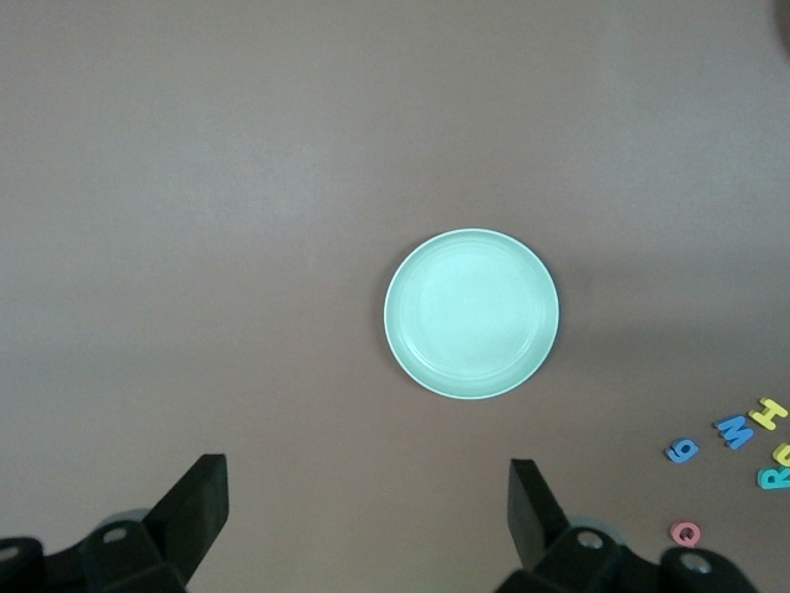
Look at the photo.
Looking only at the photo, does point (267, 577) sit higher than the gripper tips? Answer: No
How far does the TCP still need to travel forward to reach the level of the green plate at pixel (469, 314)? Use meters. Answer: Approx. 0.408 meters
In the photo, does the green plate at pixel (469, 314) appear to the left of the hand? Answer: No
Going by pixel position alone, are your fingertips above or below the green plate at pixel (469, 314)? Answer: Below
